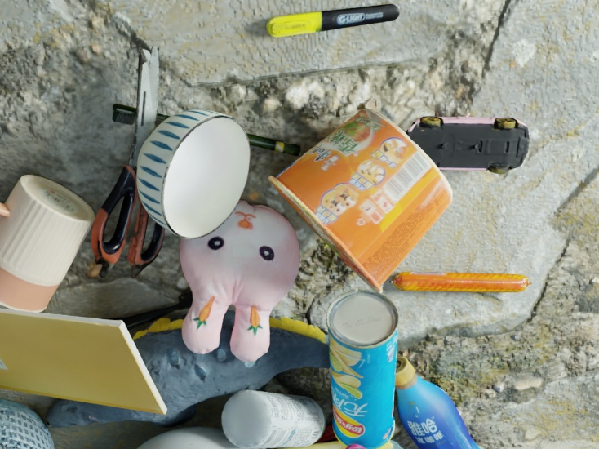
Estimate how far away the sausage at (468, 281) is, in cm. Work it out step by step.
Opposite edges: (391, 281), (529, 283)
Real size ≈ 15.1 cm
Size in the image = √((529 − 391)² + (283 − 281)²) = 138 px
Focal length ≈ 750 px
Distance from the camera = focal length × real size ÷ size in the image = 750 × 15.1 ÷ 138 = 82.1 cm
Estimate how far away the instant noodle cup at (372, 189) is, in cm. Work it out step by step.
Opposite edges: (271, 176), (380, 290)
Real size ≈ 14.8 cm
Size in the image = √((380 − 271)² + (290 − 176)²) = 158 px
Distance from the camera = focal length × real size ÷ size in the image = 750 × 14.8 ÷ 158 = 70.3 cm
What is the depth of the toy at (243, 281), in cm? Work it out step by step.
Opposite edges: (243, 200), (243, 362)
Real size ≈ 15.9 cm
Size in the image = 362 − 200 = 162 px
Distance from the camera = focal length × real size ÷ size in the image = 750 × 15.9 ÷ 162 = 73.6 cm
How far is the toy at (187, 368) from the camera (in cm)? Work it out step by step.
Opposite edges: (48, 424), (311, 325)
Real size ≈ 30.0 cm
Size in the image = √((311 − 48)² + (424 − 325)²) = 281 px
Distance from the camera = focal length × real size ÷ size in the image = 750 × 30.0 ÷ 281 = 80.1 cm
